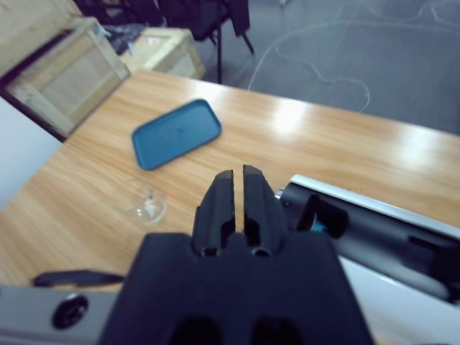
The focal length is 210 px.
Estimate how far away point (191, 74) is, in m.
1.33
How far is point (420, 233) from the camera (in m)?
0.16
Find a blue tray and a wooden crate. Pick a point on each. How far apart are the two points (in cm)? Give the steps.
Blue tray: at (190, 126), depth ~ 58.3 cm
Wooden crate: at (62, 86), depth ~ 78.5 cm
Offset in the image plane ~ 56.3 cm
Depth offset = 78.5 - 58.3 = 20.2 cm
Distance = sqrt(offset in the image plane**2 + depth offset**2) = sqrt(56.3**2 + 20.2**2) = 59.8 cm
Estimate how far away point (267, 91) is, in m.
1.72
